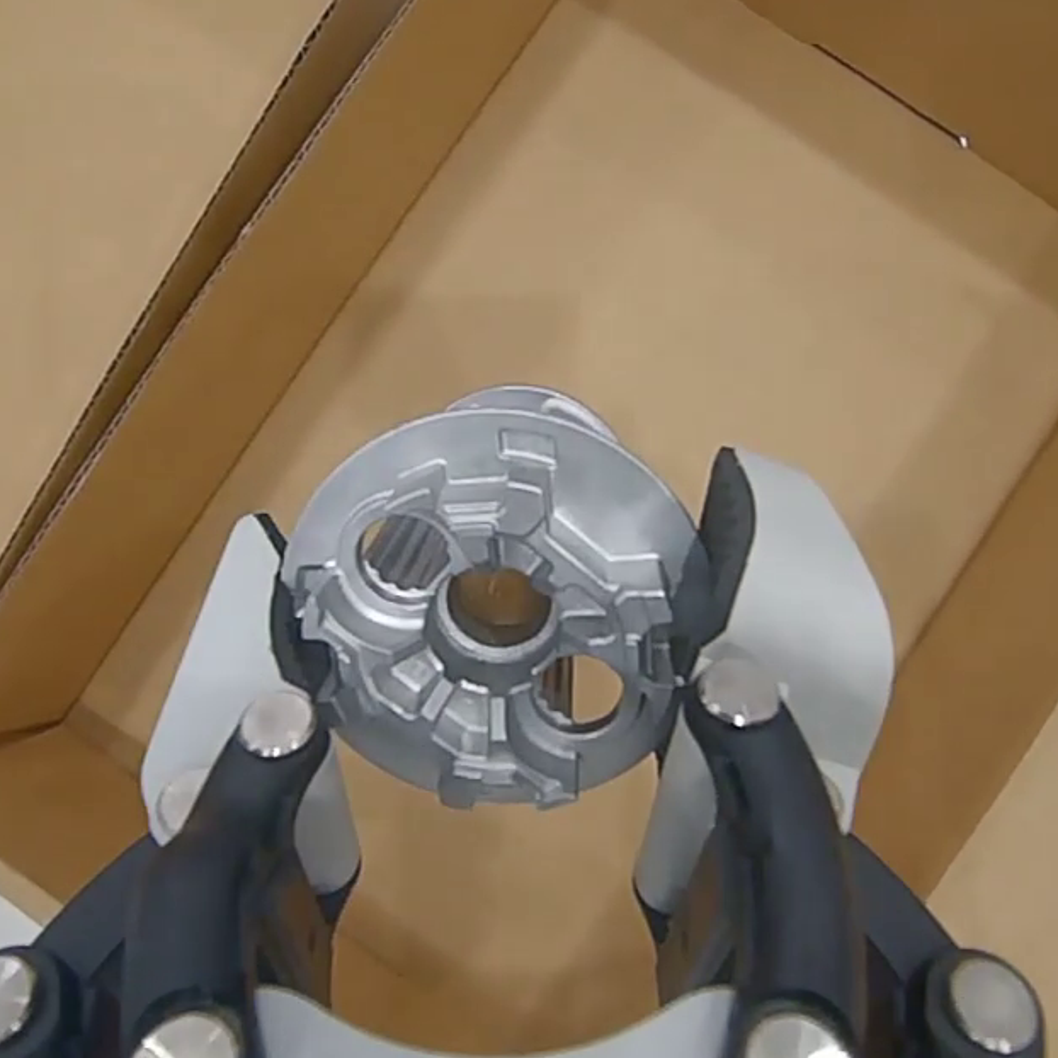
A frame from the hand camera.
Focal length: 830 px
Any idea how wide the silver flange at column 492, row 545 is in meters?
0.053 m
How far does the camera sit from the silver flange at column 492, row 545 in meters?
0.111 m
